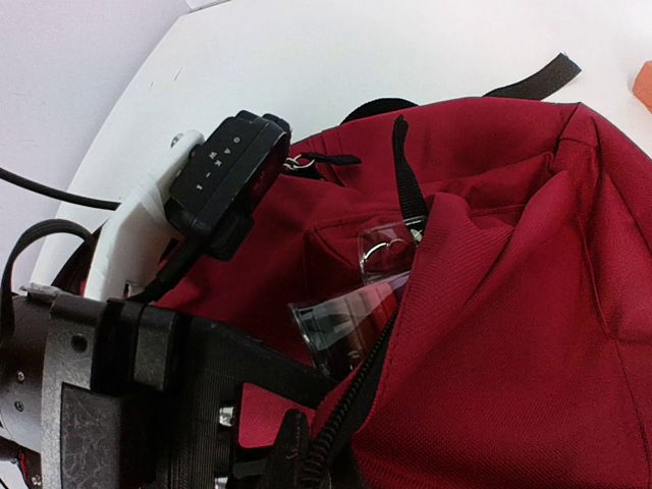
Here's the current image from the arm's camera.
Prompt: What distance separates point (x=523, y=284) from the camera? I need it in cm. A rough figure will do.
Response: Approximately 16 centimetres.

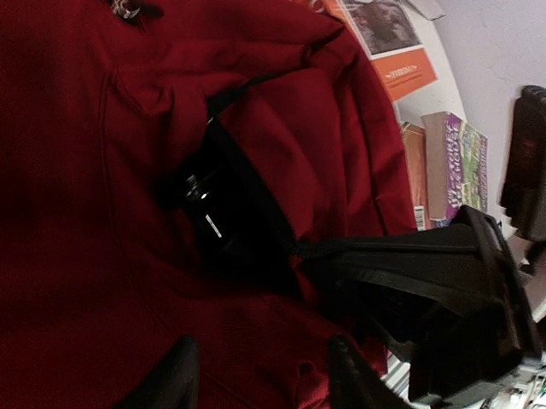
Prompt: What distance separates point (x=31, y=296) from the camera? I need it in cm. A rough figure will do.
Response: Approximately 10 centimetres.

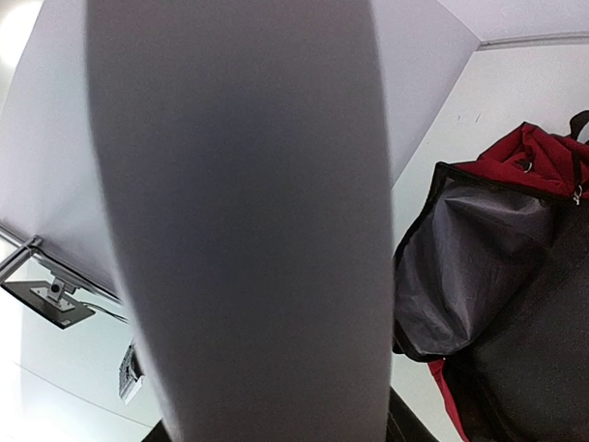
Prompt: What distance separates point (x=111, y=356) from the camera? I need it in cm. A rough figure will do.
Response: Approximately 126 centimetres.

